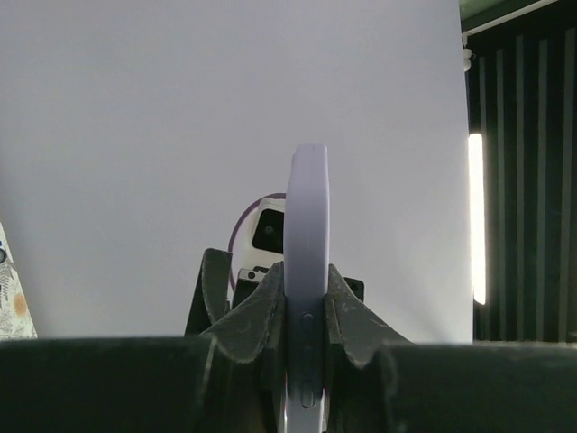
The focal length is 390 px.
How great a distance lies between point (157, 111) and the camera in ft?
2.41

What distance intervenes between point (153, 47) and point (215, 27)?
11.7 cm

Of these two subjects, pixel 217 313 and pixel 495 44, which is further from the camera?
pixel 495 44

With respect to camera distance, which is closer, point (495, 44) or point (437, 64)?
point (437, 64)

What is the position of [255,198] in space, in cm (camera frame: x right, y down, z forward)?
(-6.6, -3.8, 79.9)

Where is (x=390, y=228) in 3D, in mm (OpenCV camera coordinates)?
(231, 27, 859)

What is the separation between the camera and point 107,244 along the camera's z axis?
760 millimetres

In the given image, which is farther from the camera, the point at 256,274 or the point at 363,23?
the point at 363,23

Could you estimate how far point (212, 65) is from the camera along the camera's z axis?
0.74 metres

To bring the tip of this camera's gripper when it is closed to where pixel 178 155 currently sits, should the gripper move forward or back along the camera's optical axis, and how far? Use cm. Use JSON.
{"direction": "forward", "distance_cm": 60.8}

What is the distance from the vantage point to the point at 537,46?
79.99 inches

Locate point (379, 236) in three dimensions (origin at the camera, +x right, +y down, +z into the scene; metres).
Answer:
(0.204, 0.045, 0.858)

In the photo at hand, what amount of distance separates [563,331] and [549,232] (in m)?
0.58

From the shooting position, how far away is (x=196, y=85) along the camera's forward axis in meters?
0.74

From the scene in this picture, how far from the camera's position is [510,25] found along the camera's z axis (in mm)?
2106

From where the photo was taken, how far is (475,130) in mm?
2552

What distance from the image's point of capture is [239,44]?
2.433 ft

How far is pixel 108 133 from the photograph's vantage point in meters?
0.73

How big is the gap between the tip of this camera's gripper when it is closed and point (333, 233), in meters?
0.70

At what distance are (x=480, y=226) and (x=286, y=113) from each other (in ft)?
7.69

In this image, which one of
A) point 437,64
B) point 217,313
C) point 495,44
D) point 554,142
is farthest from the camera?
point 495,44

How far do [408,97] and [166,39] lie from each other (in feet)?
1.62

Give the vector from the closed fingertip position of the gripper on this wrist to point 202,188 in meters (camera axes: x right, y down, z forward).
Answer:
(-0.175, -0.076, 0.627)

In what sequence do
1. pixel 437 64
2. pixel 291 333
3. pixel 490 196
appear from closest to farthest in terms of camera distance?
pixel 291 333, pixel 437 64, pixel 490 196

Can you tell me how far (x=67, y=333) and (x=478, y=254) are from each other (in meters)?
2.67

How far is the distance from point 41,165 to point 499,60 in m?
2.44

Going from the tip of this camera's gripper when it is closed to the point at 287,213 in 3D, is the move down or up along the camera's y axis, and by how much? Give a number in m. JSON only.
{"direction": "up", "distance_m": 0.021}
